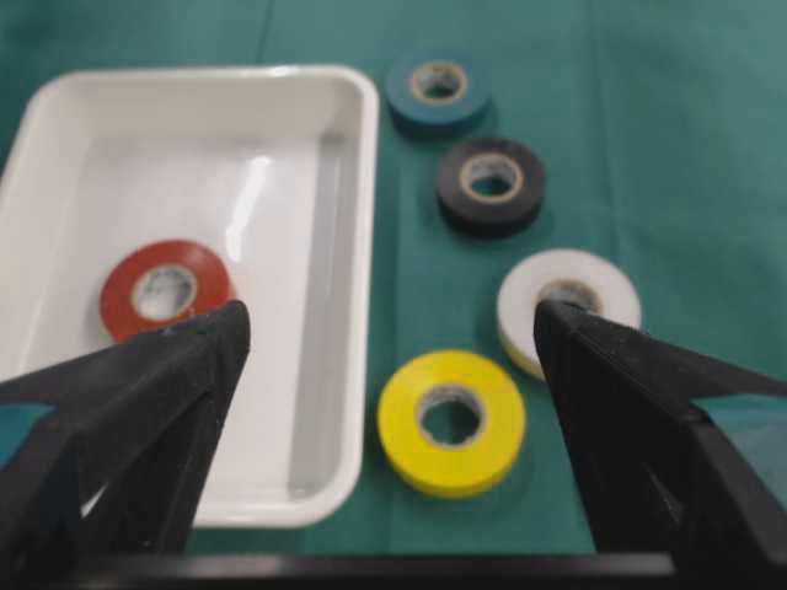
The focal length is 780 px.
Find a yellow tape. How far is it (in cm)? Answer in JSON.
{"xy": [440, 470], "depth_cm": 38.6}
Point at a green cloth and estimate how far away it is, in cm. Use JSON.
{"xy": [646, 103], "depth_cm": 52.8}
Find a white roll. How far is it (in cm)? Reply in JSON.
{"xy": [578, 277], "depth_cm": 43.8}
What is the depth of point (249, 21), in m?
0.59
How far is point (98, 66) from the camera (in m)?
0.58
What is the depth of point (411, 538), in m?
0.39
